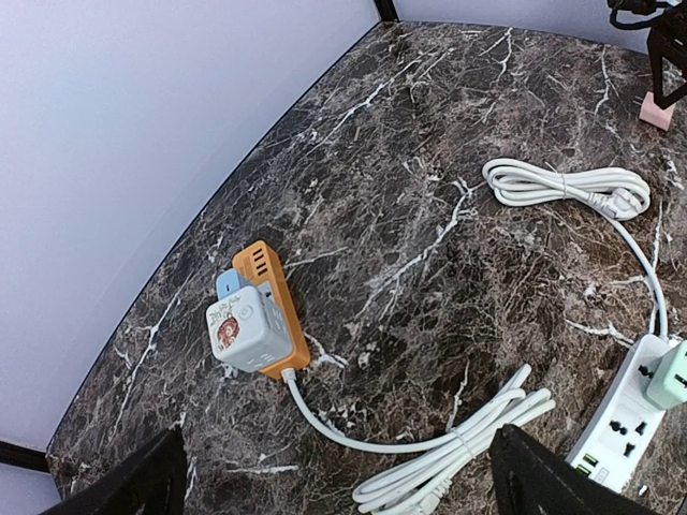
**Question:** Shift the hand to face the white power strip at (607, 453): how much over and up or down?
**Answer:** 195 mm to the right, then 120 mm down

**Question:** I want to know how far the orange power strip at (259, 263) is from the camera.
**Answer:** about 416 mm

**Question:** Need to know: does aligning with the orange power strip at (259, 263) require a leftward move of the jaws? Return a boolean.
**Answer:** true

